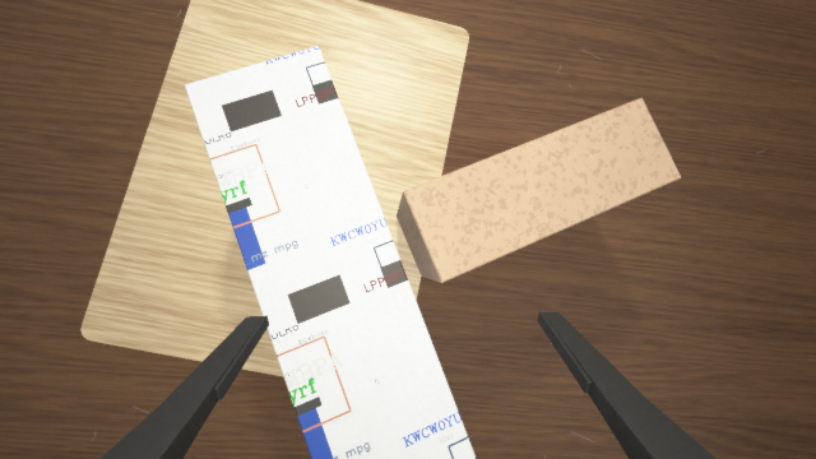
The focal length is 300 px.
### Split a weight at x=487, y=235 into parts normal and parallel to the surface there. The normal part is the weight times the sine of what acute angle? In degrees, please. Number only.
90

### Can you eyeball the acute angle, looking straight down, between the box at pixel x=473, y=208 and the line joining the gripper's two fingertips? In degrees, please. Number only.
22

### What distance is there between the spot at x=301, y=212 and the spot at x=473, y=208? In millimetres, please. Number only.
93

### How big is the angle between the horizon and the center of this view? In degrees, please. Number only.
82

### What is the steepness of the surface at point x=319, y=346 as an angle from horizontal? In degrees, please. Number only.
0

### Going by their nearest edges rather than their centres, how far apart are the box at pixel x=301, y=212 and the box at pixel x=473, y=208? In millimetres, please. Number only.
16

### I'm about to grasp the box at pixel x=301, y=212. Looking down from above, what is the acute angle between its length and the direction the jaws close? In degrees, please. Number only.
69

